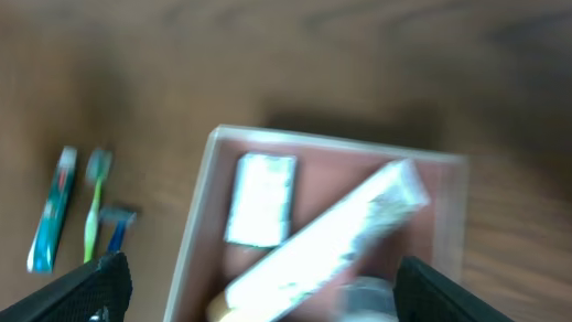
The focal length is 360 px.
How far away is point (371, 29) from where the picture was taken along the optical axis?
1.310 feet

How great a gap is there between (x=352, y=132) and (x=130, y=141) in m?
0.265

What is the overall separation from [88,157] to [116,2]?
0.233 meters

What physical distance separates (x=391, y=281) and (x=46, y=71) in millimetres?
528

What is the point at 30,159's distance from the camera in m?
0.453

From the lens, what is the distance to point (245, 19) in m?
0.438

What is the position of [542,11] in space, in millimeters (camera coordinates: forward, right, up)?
(367, 251, 147)

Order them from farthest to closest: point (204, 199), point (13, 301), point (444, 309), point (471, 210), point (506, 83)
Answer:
point (13, 301), point (506, 83), point (471, 210), point (204, 199), point (444, 309)

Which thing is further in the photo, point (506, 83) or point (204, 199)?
point (506, 83)

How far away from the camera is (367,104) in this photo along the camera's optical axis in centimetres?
37.8

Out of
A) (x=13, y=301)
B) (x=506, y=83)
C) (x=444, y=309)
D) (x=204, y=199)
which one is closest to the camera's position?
(x=444, y=309)

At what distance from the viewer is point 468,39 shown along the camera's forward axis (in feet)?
1.229

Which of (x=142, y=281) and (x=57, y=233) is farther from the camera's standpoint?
(x=57, y=233)

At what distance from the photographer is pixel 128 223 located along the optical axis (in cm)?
39.7

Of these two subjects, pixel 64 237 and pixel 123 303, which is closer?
pixel 123 303

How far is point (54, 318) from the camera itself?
6.2 cm

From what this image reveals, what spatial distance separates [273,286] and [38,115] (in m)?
0.414

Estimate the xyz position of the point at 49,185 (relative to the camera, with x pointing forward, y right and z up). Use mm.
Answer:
(436, -306, -32)

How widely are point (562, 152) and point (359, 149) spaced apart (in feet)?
0.627

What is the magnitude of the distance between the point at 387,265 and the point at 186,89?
0.971 ft

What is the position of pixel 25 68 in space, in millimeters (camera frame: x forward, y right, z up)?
(499, -390, 138)

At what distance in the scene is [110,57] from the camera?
0.469 metres

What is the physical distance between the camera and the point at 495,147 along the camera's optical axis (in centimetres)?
34.3
